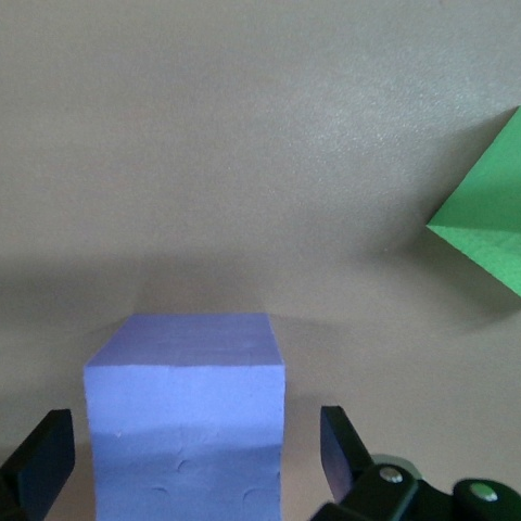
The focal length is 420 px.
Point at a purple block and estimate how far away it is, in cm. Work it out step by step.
Pixel: (185, 390)
Endpoints: (88, 417), (282, 417)
Apparent size = 282 - 88 = 194 px
True size ≈ 5.7 cm
Depth = focal length * true size / apparent size = 420 * 5.7 / 194 = 12.3 cm
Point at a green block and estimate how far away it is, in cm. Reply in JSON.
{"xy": [506, 216], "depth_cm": 13.0}
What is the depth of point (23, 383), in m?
0.188
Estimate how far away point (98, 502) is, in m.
0.126
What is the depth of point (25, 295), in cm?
18.3
